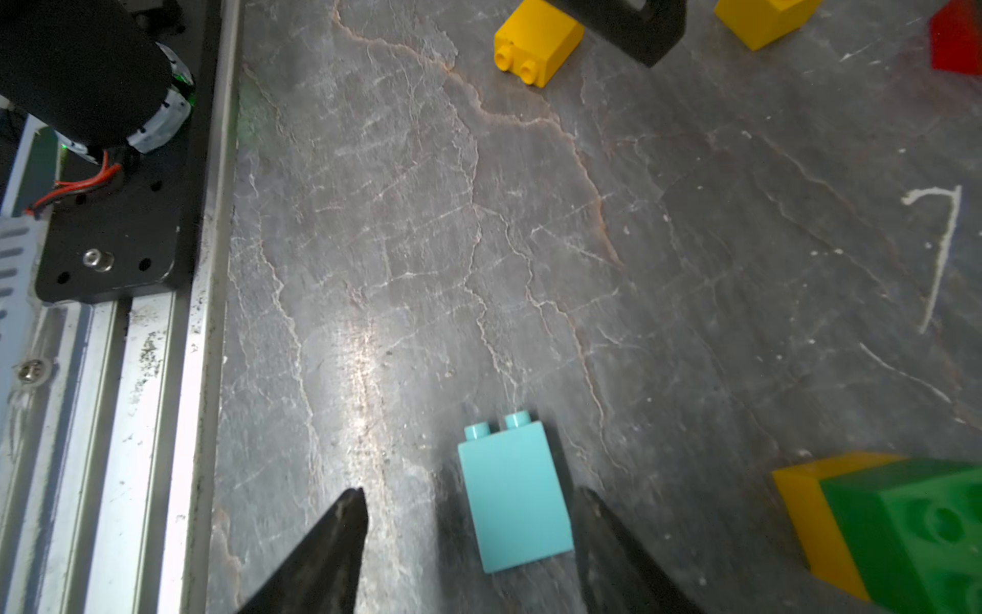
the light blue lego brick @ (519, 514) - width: 31 millimeters
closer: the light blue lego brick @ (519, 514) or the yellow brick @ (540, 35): the light blue lego brick
